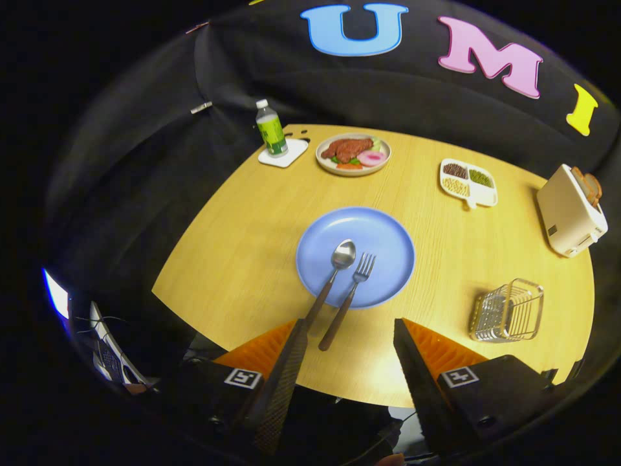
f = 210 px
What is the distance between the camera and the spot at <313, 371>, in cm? 27.0
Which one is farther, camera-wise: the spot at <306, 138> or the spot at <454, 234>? spot at <306, 138>
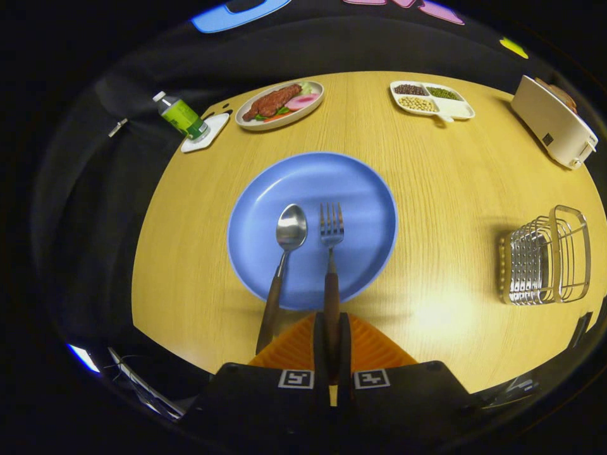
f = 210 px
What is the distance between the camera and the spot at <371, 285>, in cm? 21.0
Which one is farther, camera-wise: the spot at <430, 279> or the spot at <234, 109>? spot at <234, 109>
